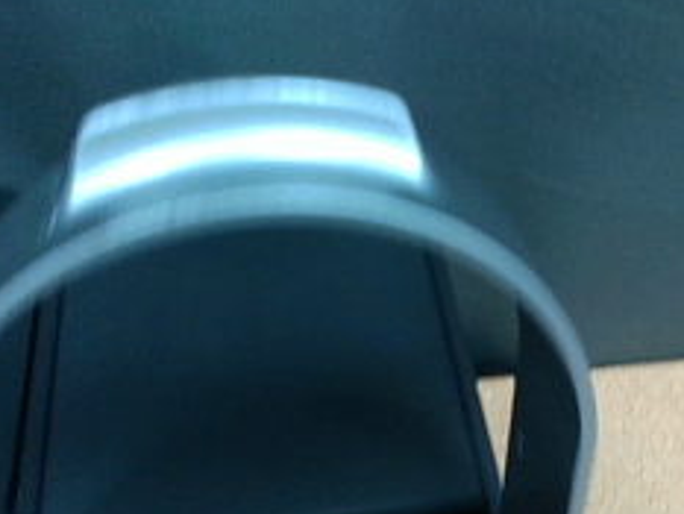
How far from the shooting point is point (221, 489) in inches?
9.07

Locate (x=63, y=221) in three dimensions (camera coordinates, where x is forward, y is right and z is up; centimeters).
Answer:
(13.6, -4.1, 0.5)

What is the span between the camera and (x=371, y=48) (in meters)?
0.398

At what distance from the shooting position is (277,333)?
26.1 centimetres

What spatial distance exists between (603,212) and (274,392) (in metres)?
0.281

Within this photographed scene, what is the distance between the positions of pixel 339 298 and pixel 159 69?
0.166 metres

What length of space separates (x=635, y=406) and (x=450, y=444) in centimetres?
40.4

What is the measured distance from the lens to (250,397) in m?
0.247

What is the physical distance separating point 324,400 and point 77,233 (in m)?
0.127

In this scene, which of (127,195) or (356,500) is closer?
(127,195)

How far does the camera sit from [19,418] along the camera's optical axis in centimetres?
24.3

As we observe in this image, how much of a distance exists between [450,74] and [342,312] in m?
0.184

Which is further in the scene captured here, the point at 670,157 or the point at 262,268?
the point at 670,157

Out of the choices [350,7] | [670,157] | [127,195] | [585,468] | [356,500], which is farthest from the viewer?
[670,157]

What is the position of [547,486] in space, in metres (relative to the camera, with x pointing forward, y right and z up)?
(0.184, 0.042, -0.047)

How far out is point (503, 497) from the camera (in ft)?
0.713

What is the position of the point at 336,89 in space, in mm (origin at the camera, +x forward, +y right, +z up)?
(140, -1, 26)

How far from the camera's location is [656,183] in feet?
1.474

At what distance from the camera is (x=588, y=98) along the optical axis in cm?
40.8

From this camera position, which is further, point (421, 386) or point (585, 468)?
point (421, 386)

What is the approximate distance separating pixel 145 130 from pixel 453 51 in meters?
0.285

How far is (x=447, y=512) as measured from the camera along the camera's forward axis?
0.753 ft

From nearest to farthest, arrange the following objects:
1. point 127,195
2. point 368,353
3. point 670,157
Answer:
point 127,195 → point 368,353 → point 670,157
